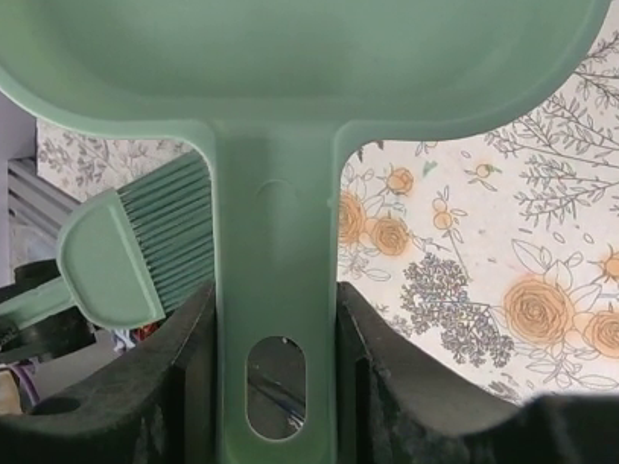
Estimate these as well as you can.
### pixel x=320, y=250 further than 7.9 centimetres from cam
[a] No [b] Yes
[b] Yes

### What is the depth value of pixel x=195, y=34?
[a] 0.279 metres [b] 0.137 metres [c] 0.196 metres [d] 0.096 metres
[b] 0.137 metres

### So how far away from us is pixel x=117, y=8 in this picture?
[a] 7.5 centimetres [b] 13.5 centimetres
[b] 13.5 centimetres

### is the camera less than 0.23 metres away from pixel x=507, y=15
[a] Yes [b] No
[a] Yes

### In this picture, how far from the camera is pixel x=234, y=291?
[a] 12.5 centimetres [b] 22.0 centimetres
[a] 12.5 centimetres

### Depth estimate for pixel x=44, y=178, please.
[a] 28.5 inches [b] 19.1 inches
[a] 28.5 inches

